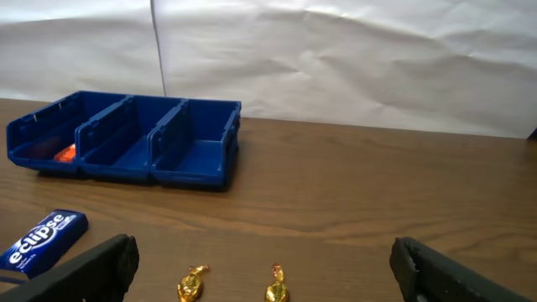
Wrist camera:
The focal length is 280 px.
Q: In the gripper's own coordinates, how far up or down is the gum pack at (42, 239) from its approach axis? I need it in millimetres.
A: Down 129 millimetres
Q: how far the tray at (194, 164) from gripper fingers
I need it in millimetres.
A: Approx. 359 millimetres
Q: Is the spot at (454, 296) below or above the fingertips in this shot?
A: Below
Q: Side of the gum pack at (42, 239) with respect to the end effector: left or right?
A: Left
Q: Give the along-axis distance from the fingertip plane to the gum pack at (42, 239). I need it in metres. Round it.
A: Approx. 0.12 metres
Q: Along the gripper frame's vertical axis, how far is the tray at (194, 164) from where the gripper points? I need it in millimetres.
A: Down 149 millimetres
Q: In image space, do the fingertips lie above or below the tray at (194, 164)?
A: Below
